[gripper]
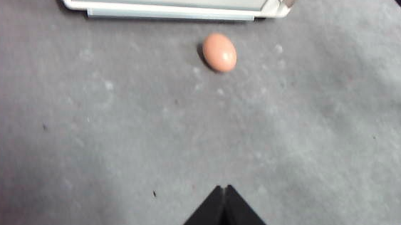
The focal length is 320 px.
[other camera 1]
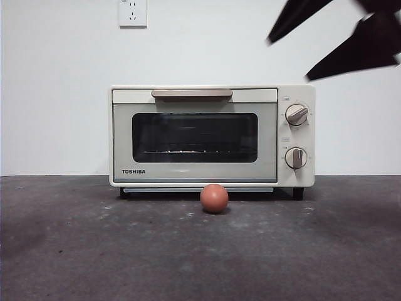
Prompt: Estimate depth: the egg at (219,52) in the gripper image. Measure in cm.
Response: 44.7

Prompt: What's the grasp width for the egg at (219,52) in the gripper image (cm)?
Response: 5.8

